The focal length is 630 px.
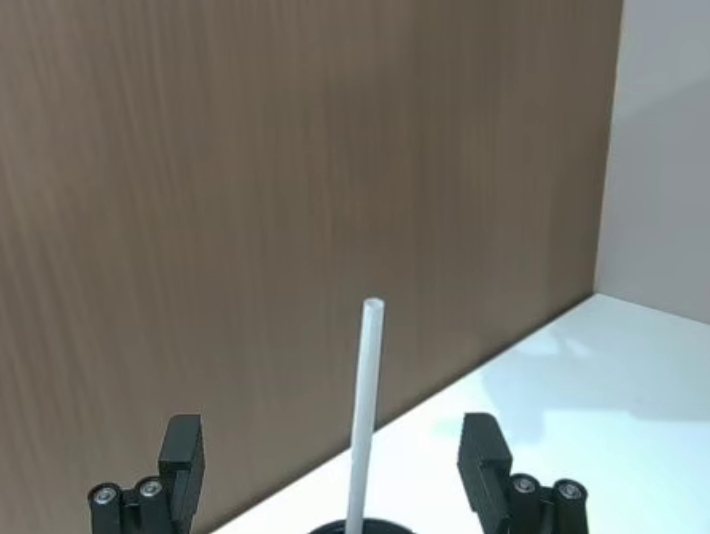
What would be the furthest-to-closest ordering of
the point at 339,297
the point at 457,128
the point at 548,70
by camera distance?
the point at 548,70 → the point at 457,128 → the point at 339,297

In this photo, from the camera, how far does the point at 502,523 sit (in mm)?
141

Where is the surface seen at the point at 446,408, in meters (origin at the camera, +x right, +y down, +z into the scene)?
(0.078, 0.122, 0.537)

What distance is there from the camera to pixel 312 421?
46.4 cm

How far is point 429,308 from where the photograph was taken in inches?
20.77

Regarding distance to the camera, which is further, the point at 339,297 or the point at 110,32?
the point at 339,297

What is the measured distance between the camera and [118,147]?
0.311 m

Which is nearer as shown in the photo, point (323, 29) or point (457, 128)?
point (323, 29)

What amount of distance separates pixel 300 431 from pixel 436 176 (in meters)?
0.219

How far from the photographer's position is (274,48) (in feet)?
1.184

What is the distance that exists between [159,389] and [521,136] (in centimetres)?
36.9

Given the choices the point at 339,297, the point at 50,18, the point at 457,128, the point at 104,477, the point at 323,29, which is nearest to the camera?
the point at 50,18

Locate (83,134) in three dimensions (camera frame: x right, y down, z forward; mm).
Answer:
(-131, -64, 297)

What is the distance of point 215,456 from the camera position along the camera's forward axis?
0.406m

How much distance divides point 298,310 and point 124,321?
0.125 m

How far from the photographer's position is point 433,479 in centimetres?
43.4

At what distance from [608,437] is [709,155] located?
28.9 centimetres

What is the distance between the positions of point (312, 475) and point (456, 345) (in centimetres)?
18.4

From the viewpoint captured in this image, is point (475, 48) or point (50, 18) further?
point (475, 48)

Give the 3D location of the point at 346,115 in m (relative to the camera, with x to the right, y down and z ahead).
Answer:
(-0.006, -0.097, 0.411)

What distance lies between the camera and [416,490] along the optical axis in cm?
42.4

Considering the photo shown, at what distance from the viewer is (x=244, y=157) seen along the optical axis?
0.364 m

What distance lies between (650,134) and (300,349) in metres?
0.423
